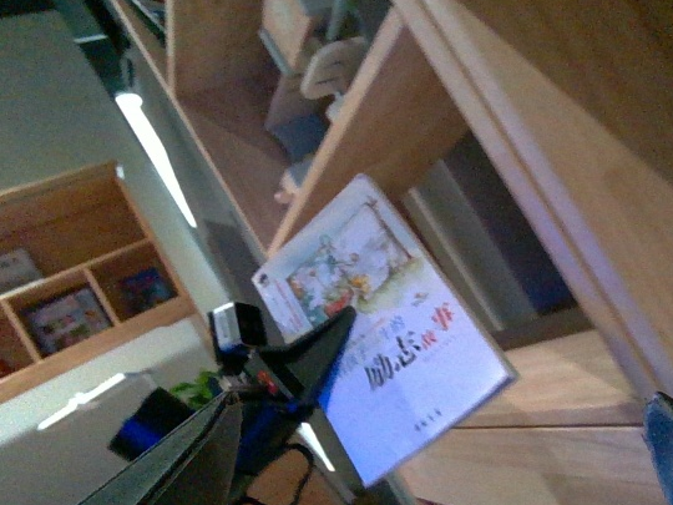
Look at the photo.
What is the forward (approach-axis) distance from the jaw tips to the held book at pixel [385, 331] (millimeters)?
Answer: 236 mm
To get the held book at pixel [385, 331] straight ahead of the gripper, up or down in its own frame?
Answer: down
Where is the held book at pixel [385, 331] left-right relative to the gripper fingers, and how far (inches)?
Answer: 0.7 in to the left
